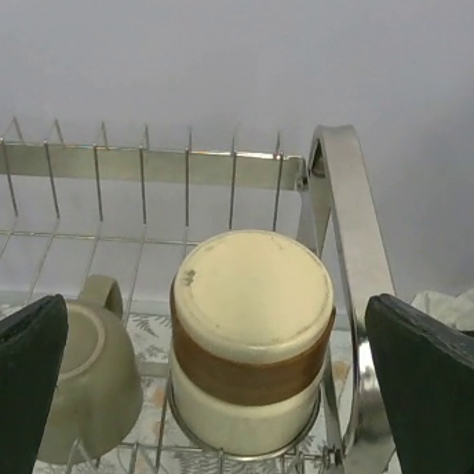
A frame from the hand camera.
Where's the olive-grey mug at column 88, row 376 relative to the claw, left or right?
Left.

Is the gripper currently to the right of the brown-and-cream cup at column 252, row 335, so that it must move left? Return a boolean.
False

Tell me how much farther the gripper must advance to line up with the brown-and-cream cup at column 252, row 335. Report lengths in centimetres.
About 2.0cm.

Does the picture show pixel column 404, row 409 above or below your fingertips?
Below.

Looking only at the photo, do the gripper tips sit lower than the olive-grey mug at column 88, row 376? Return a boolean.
False.

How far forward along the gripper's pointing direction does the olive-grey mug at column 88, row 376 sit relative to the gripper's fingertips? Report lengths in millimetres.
About 19mm.

